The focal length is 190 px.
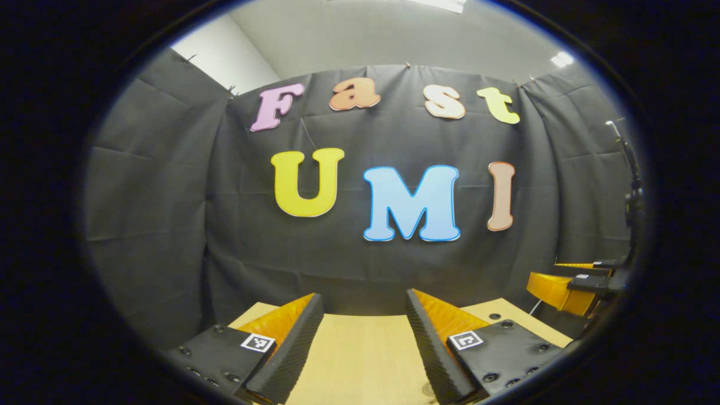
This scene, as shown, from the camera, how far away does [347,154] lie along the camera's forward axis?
862mm

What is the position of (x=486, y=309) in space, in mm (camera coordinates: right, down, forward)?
(613, 588, 603)

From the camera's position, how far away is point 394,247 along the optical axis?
0.758 m

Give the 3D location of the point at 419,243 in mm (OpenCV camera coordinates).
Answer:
(253, 197, 748)

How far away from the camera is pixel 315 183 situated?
86.2 cm

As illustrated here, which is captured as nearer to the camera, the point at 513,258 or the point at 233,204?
the point at 513,258

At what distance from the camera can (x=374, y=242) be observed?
2.534ft

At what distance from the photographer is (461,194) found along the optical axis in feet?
2.499

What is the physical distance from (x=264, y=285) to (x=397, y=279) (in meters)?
0.677

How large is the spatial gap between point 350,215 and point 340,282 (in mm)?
353

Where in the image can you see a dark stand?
(633, 199)

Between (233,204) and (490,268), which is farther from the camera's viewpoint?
(233,204)

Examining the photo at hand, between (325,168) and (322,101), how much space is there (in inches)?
18.77

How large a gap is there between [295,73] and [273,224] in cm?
238.9

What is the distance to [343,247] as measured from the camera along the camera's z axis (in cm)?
78.3

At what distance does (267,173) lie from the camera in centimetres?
85.9

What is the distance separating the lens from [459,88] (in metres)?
0.824
